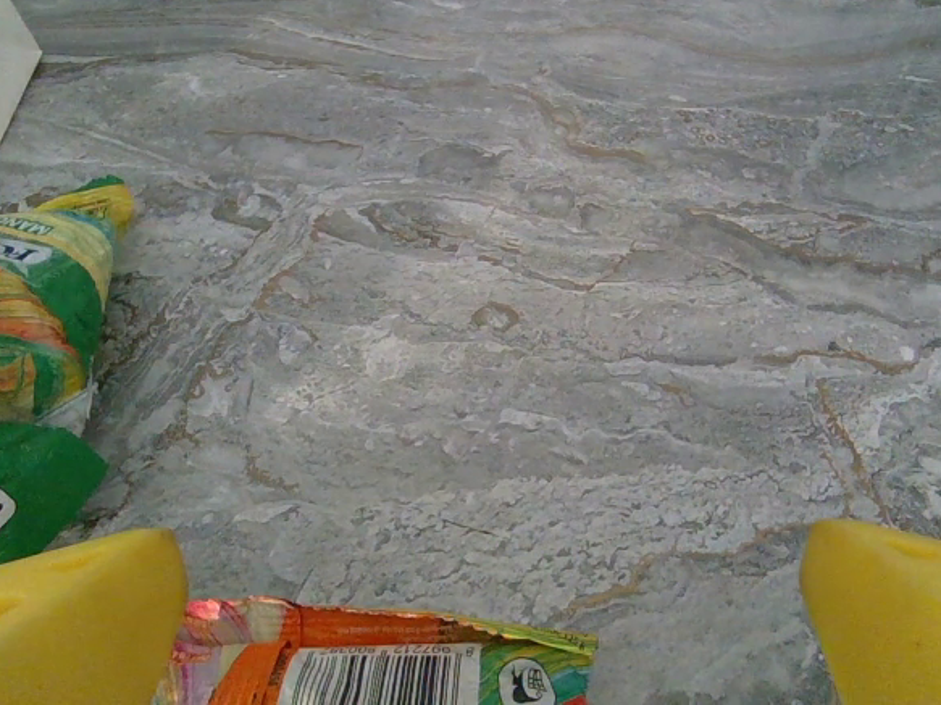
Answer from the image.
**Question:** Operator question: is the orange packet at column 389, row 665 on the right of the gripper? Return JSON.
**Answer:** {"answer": false}

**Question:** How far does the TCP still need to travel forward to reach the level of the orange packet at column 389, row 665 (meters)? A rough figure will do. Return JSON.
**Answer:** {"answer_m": 0.01}

